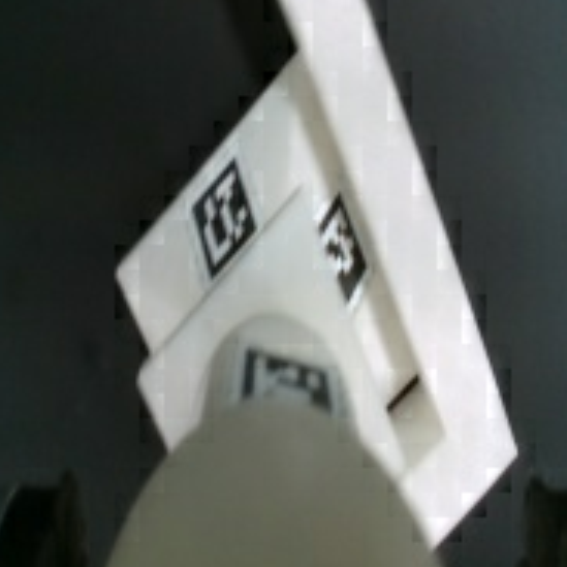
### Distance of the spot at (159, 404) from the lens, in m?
0.141 m.

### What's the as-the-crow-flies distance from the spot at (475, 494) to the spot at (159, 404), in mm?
119 mm.

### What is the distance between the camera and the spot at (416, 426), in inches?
7.6 in.

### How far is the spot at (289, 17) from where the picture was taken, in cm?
16.1 cm.

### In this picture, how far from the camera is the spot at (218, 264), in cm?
17.8 cm.

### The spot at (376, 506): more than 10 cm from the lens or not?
No.

